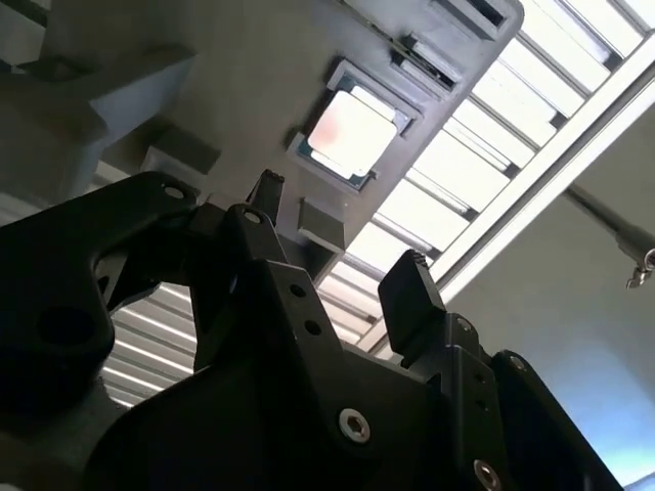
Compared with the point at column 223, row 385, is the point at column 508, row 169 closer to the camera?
No.
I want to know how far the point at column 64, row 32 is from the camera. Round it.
22 centimeters.
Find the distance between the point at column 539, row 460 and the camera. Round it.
9 centimeters.
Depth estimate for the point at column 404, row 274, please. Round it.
15 centimeters.
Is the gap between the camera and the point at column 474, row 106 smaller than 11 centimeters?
No.
